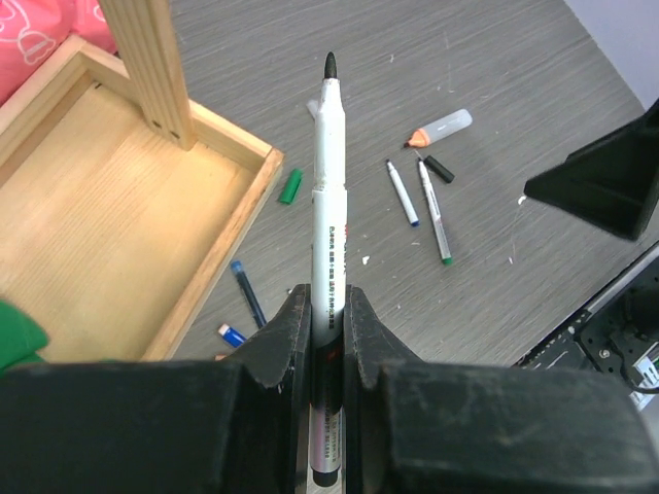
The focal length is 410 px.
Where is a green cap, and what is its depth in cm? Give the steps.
Pixel: (289, 192)
Edges: (284, 203), (300, 170)
Size in the image = √((300 − 284)² + (203 − 170)²) = 37 px
Actual size ≈ 4.2 cm
Depth = focal length × actual size ÷ size in the image = 410 × 4.2 ÷ 37 = 46.5 cm
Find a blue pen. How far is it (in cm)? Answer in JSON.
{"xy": [232, 337], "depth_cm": 38.8}
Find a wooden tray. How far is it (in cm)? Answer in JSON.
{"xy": [134, 190], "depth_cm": 40.6}
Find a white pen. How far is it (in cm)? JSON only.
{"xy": [434, 206], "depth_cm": 47.6}
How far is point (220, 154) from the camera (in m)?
0.433
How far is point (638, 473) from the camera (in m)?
0.029
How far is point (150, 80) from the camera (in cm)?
32.5
